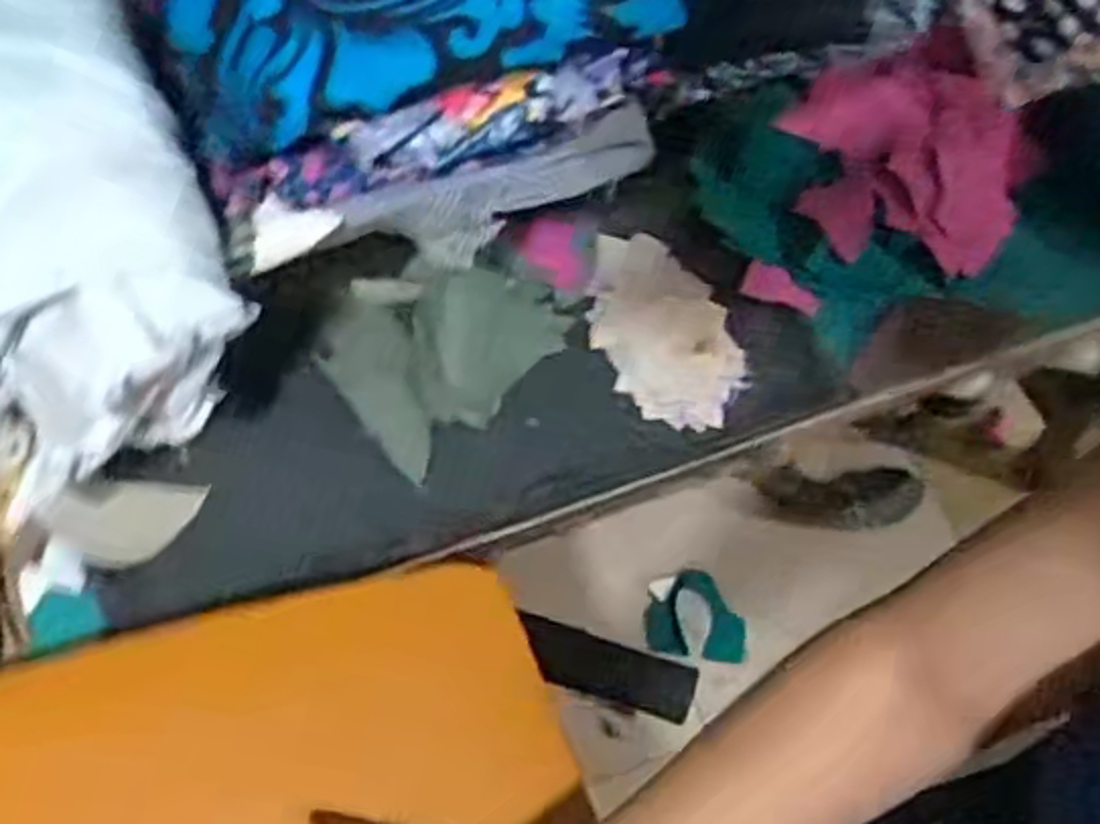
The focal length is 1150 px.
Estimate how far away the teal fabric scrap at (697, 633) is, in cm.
138.0
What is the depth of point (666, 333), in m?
0.825
